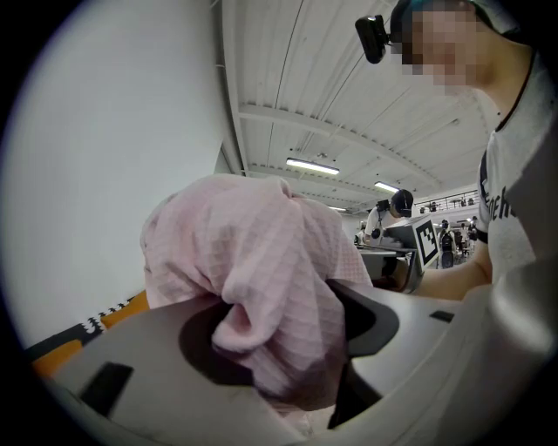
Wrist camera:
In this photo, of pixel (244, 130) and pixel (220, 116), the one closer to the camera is pixel (220, 116).
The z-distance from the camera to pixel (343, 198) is 4.66 meters.
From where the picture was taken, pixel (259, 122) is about 2.06 meters away.
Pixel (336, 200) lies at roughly 4.80 meters from the camera.
